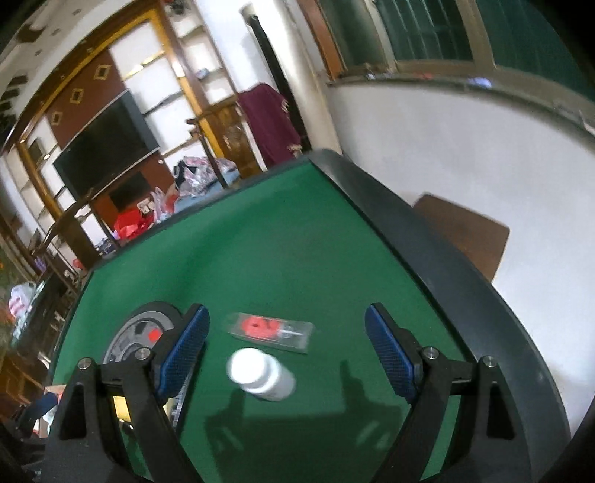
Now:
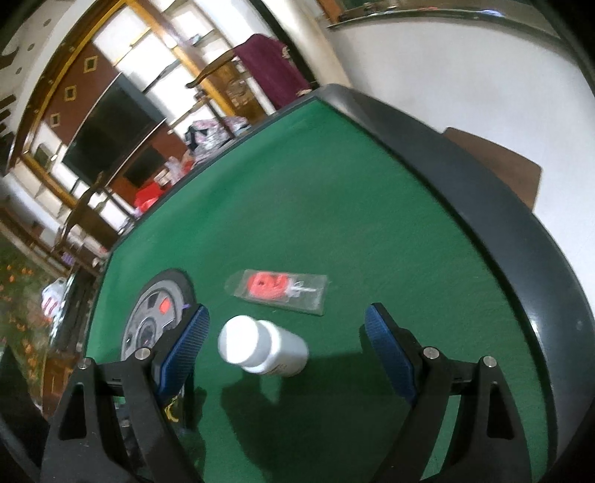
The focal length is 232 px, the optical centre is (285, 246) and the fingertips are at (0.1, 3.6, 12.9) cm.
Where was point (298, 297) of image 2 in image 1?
[288, 338]
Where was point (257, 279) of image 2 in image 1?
[251, 322]
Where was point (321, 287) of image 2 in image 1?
[308, 332]
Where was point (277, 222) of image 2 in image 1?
[269, 274]
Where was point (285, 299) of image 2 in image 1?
[276, 339]
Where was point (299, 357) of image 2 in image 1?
[289, 386]
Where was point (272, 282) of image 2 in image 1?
[265, 325]
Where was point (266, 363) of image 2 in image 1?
[264, 386]
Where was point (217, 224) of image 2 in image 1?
[210, 267]
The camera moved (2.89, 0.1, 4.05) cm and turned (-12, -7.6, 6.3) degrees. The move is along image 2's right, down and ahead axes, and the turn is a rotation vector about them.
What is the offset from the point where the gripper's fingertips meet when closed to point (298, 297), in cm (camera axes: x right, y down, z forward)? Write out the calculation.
Same point in image 1: (288, 338)
Lens distortion: small
With the camera's turn undone = (288, 338) rotated by (12, 7.6, -6.3) degrees = (325, 284)
Parallax in x = 325 − 298 = 27 px
Pixels from centre = 325 − 285 = 40 px
Depth = (focal length × move right − pixels from centre × move ahead) ÷ parallax = (232 × 2.89 − 40 × 4.05) ÷ 27 = (670.48 − 162) ÷ 27 = 508.48 ÷ 27 = 18.8 cm
Right of the camera ≈ 1.0 cm
Down from the camera ≈ 4.3 cm
Offset = (right, down, depth) − fingertips = (1.0, 4.3, 18.8) − (0.1, 3.6, 12.9) = (0.9, 0.7, 5.9) cm
Between the fingers? no
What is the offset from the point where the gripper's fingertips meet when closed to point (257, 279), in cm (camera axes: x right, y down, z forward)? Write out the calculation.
Same point in image 1: (251, 322)
Lens distortion: small
With the camera's turn undone = (251, 322) rotated by (12, 7.6, -6.3) degrees = (288, 272)
Parallax in x = 288 − 257 = 31 px
Pixels from centre = 288 − 285 = 3 px
Depth = (focal length × move right − pixels from centre × move ahead) ÷ parallax = (232 × 2.89 − 3 × 4.05) ÷ 31 = (670.48 − 12.15) ÷ 31 = 658.33 ÷ 31 = 21.2 cm
Right of the camera ≈ -2.7 cm
Down from the camera ≈ 3.1 cm
Offset = (right, down, depth) − fingertips = (-2.7, 3.1, 21.2) − (0.1, 3.6, 12.9) = (-2.8, -0.5, 8.3) cm
Between the fingers? no
